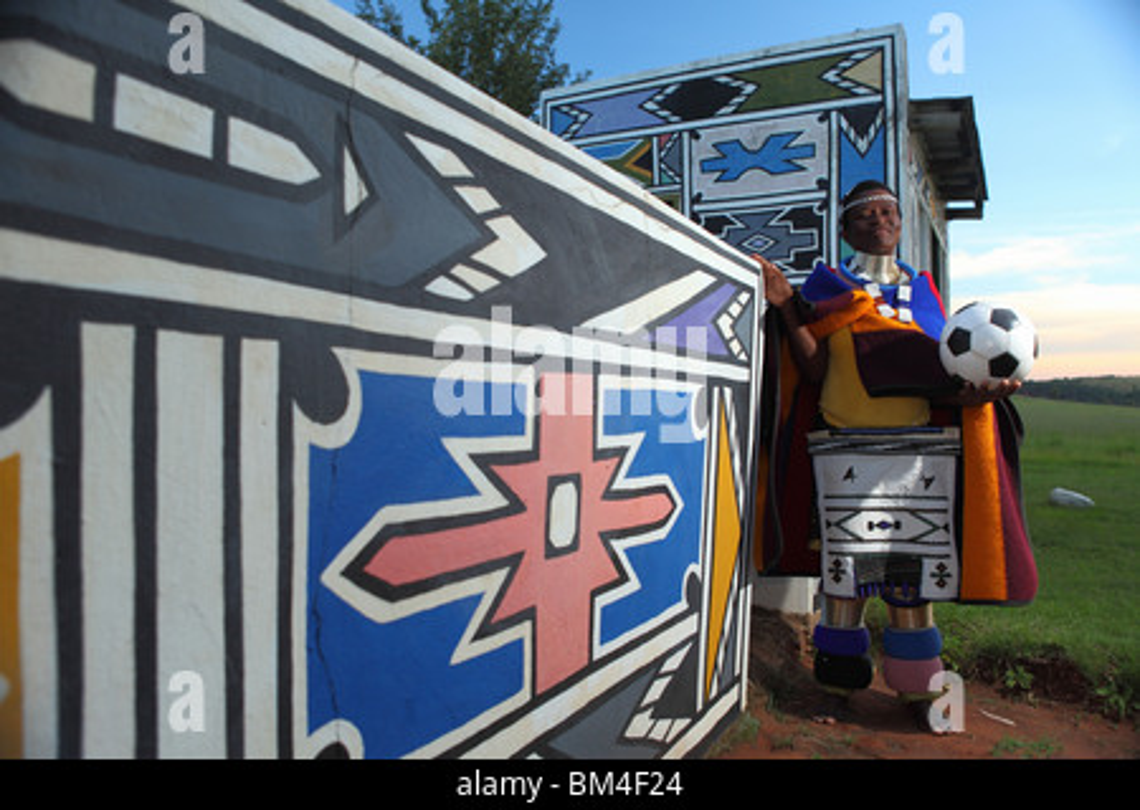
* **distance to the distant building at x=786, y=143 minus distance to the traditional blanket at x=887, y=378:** 1.9 m
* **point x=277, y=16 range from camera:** 1.7 m
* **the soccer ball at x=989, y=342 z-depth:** 2.4 m
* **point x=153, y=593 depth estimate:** 1.6 m
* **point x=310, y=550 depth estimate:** 1.7 m
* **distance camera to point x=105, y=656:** 1.6 m
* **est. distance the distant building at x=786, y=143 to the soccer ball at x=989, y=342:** 2.3 m
